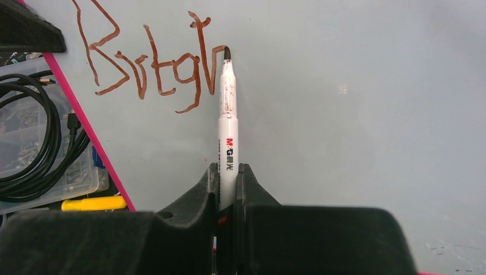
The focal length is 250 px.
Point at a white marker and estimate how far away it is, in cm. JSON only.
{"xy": [227, 120], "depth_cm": 11.9}
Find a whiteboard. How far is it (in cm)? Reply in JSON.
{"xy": [355, 114], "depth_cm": 15.4}
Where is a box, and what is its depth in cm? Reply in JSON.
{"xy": [34, 144], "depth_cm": 31.6}
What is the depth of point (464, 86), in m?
0.142
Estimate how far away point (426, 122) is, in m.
0.158
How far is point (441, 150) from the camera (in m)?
0.171
